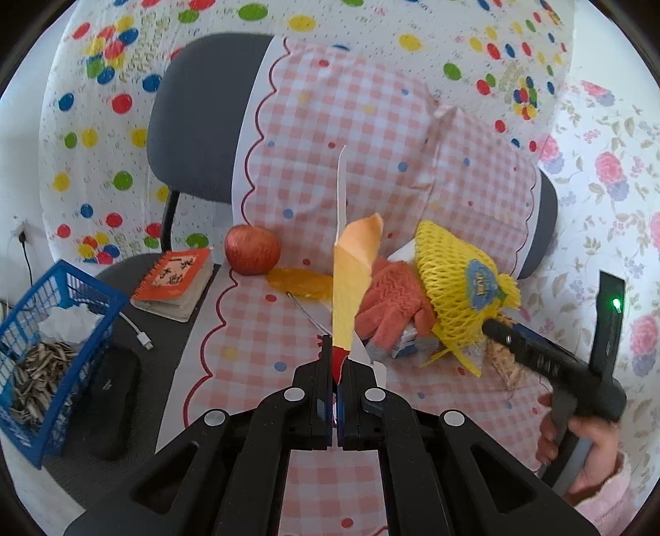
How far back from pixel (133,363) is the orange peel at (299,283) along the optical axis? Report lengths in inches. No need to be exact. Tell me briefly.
Roughly 8 inches.
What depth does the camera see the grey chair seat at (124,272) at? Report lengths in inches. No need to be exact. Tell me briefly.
It's roughly 10 inches from the lens.
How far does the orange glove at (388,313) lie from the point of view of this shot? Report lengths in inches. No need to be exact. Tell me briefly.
Its depth is about 11 inches.
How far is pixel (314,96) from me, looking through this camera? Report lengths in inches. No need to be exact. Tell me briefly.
It's roughly 11 inches from the lens.
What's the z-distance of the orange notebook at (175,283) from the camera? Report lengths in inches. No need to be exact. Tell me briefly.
The orange notebook at (175,283) sits about 10 inches away.
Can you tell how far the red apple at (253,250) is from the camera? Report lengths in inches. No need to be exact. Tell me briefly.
Maybe 13 inches.
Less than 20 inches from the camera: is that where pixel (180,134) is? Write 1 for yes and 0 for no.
1
